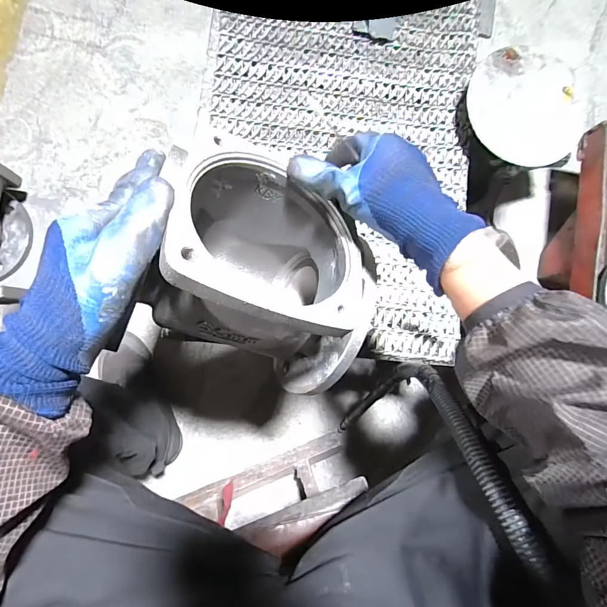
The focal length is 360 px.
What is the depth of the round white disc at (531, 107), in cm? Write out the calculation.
Opposite edges: (524, 46), (524, 167)
Actual size ≈ 16.7 cm
Size in pixels = 167 − 46 = 121 px
Depth = focal length × actual size / size in pixels = 360 × 16.7 / 121 = 49.7 cm
